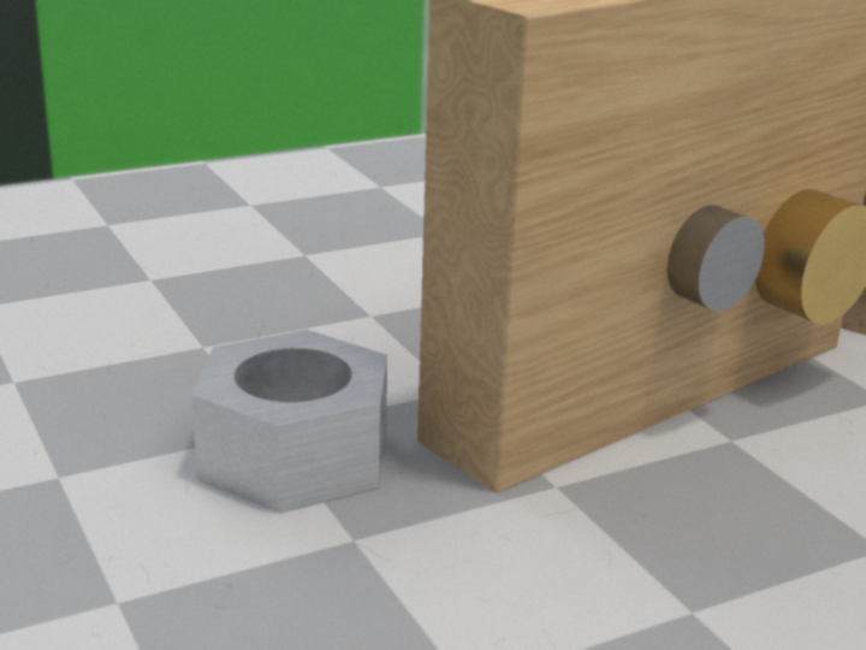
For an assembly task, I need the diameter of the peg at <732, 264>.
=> 2.2cm
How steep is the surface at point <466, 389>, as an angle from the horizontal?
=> 90°
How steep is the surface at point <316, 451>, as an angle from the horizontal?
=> 90°
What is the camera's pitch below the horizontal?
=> 25°
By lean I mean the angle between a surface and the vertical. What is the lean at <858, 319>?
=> 2°
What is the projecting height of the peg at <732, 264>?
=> 0.9cm
